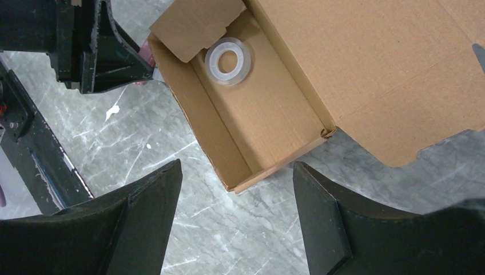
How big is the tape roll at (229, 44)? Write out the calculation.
Physical span: about 5.1 cm
Opposite edges: (228, 38), (228, 85)
Apparent span = 85 - 38 = 47 px
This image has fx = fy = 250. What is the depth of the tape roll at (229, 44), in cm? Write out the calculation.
Depth = focal length * physical span / apparent span = 250 * 5.1 / 47 = 27.1 cm
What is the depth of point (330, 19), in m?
0.177
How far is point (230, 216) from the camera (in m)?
0.275
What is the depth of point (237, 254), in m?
0.273
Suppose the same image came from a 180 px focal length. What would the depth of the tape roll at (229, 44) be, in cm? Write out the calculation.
Depth = focal length * physical span / apparent span = 180 * 5.1 / 47 = 19.5 cm
